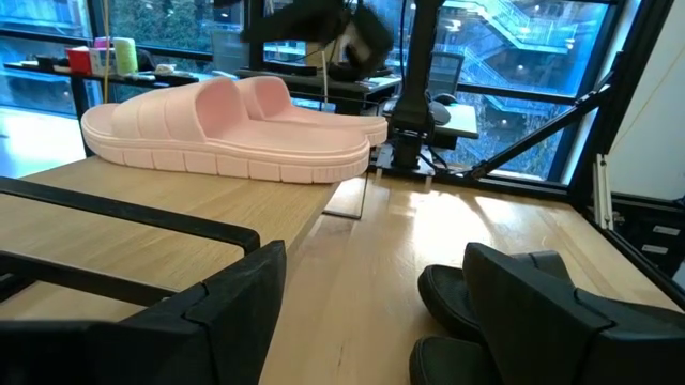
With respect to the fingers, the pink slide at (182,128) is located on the left.
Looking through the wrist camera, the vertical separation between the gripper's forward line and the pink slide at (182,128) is 0.5 inches up.
